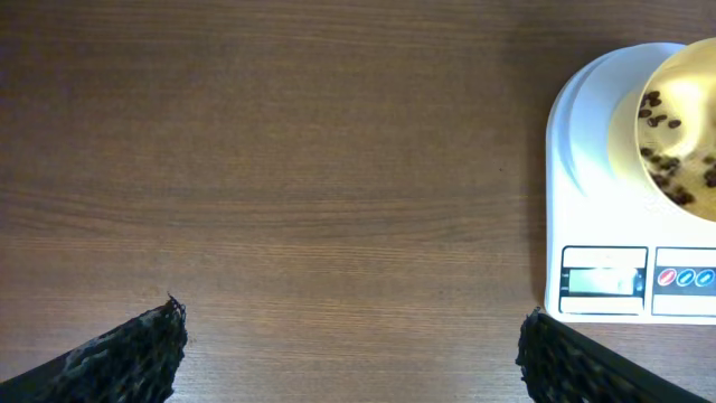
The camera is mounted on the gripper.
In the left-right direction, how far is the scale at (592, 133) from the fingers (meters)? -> About 0.177 meters to the right, I think.
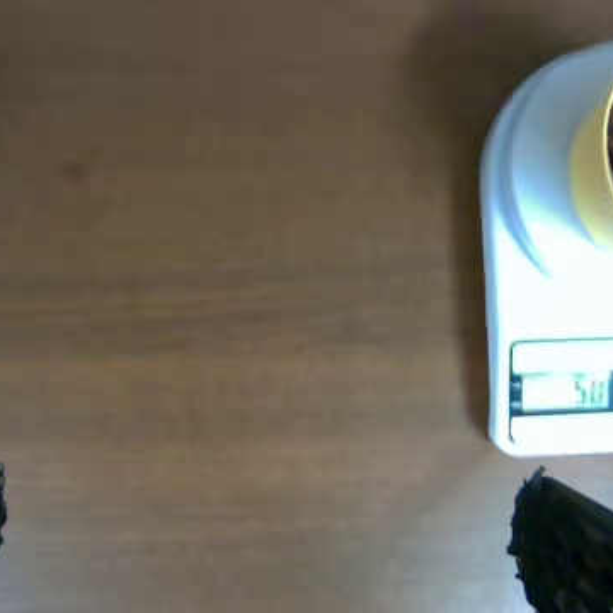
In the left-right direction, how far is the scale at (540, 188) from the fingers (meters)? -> About 0.140 meters to the right, I think.
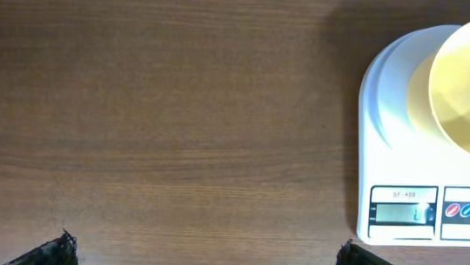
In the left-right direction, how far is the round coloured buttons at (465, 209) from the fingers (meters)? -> About 0.258 meters to the right, I think.
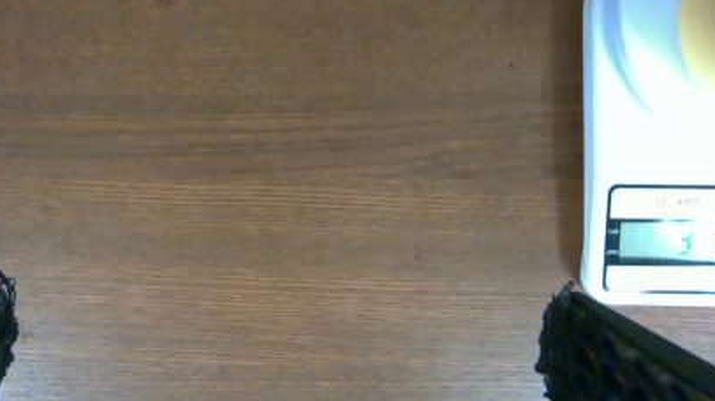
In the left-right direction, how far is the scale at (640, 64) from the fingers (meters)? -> About 0.171 meters to the right, I think.
